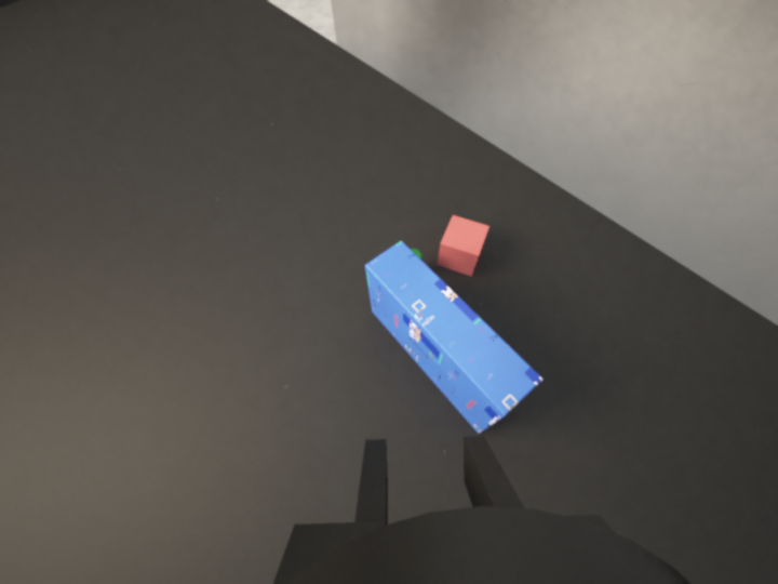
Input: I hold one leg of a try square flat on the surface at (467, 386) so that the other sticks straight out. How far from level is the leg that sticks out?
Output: 0 degrees
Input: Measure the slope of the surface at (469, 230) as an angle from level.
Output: 0 degrees
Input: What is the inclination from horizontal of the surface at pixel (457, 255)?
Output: 89 degrees
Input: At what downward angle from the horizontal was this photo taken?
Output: 62 degrees
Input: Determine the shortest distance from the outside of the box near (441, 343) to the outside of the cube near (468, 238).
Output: 5 cm
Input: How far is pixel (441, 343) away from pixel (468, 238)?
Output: 13 cm
